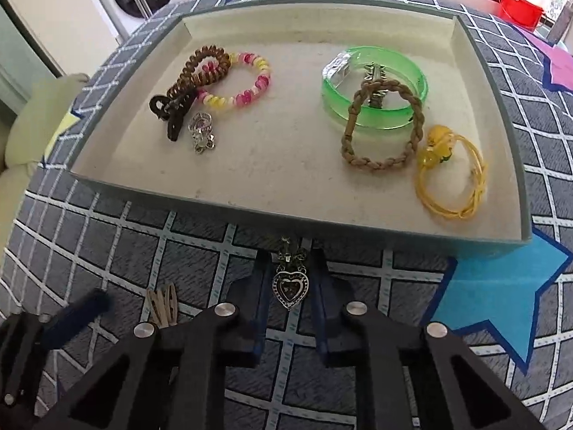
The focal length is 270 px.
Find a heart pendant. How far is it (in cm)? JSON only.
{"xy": [289, 286], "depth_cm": 12.4}
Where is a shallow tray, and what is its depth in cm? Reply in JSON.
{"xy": [277, 168], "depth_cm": 15.7}
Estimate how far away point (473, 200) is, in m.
0.121
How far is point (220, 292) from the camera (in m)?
0.132
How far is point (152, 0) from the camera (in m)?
1.115
